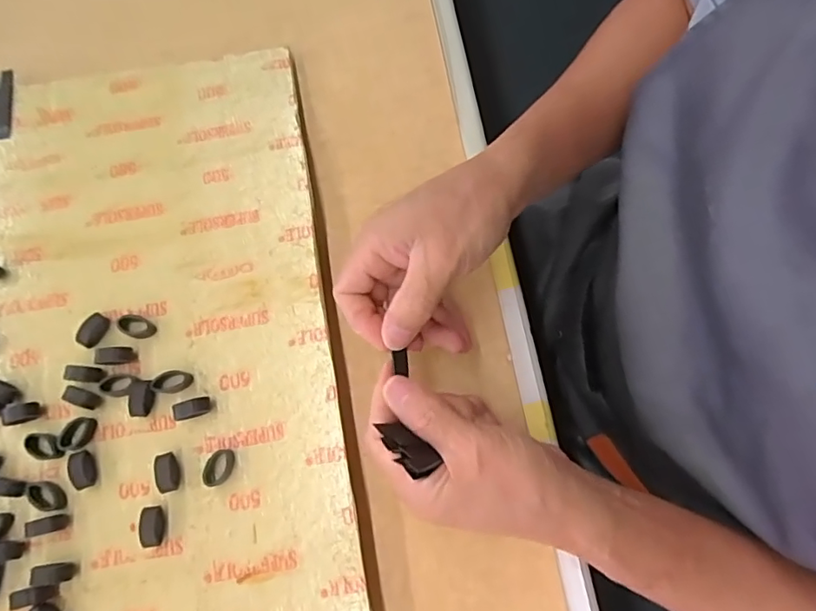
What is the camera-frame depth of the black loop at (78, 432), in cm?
33.1
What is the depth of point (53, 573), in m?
0.30
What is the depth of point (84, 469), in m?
0.32
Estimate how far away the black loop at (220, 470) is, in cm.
32.3
